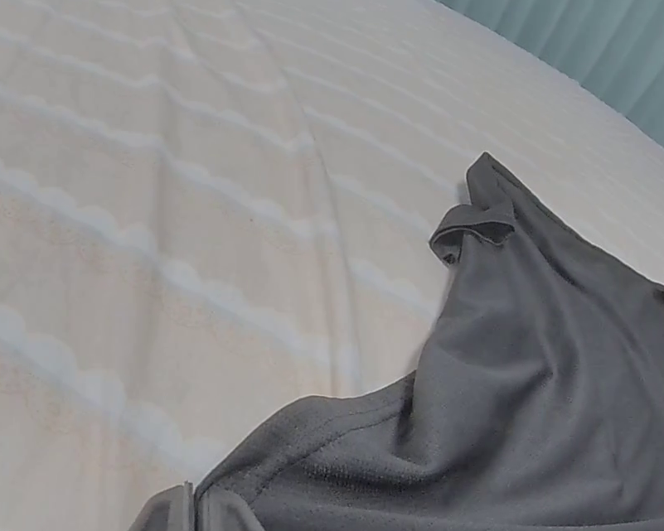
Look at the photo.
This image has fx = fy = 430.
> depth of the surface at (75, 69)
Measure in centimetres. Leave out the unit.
28.4
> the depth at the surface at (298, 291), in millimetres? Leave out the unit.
231
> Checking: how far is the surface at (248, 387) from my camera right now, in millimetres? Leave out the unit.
185
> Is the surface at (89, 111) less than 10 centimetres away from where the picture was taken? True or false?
false
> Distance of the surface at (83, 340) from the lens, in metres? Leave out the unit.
0.161
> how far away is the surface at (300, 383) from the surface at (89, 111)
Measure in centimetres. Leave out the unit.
23.3
